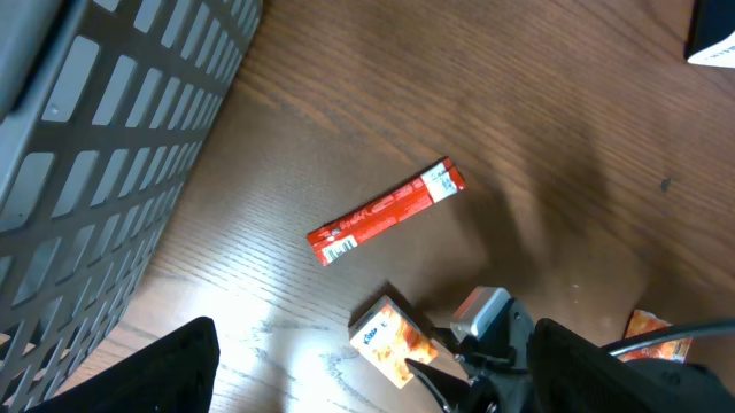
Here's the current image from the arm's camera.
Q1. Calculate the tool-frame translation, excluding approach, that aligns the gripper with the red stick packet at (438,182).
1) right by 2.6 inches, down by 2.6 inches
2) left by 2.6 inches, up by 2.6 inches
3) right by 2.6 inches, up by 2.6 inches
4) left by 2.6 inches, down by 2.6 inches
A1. 1)

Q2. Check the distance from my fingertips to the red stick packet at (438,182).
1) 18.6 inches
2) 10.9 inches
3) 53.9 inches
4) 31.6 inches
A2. 2)

